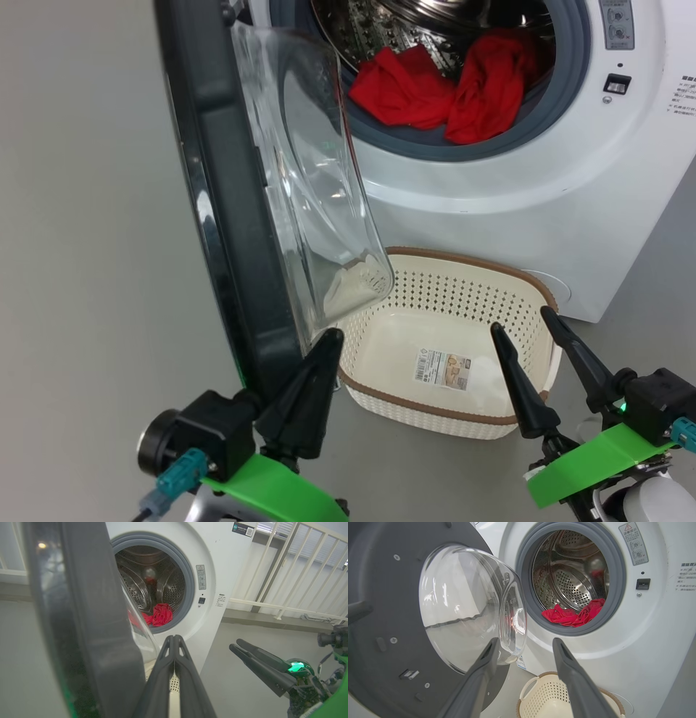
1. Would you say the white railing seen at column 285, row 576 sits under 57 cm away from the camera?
No.
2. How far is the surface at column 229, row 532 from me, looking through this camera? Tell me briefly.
Somewhere near 36.5 cm.
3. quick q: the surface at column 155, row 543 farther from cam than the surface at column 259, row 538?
No.
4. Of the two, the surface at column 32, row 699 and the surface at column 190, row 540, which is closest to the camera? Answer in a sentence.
It's the surface at column 190, row 540.
